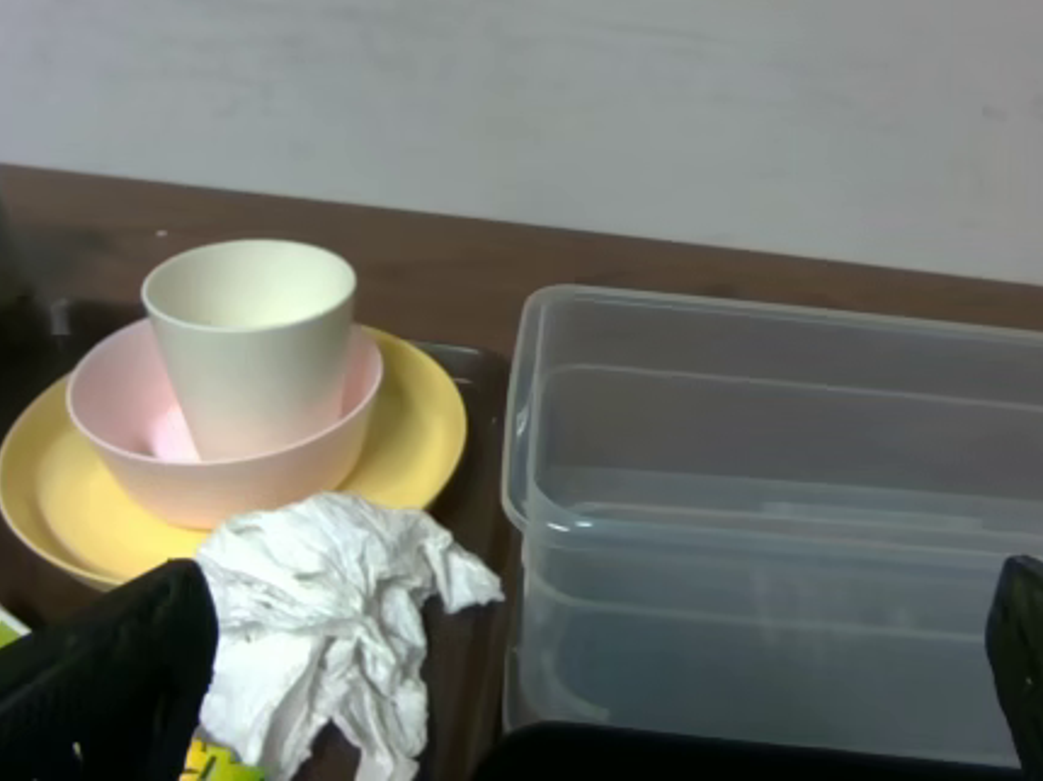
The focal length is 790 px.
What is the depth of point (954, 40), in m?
0.535
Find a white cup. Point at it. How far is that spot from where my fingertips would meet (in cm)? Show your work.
Where the fingertips would meet: at (585, 629), depth ~ 9.5 cm
White cup: at (246, 299), depth ~ 32.2 cm
Ahead = object depth - fingertip depth = 32.2 - 9.5 = 22.7 cm
Right of the fingertips ~ -14.0 cm
Down from the fingertips ~ -5.2 cm
Distance = sqrt(ahead**2 + right**2 + down**2) = sqrt(22.7**2 + (-14.0)**2 + (-5.2)**2) = 27.2 cm
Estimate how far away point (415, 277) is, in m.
0.521
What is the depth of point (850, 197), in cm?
59.7
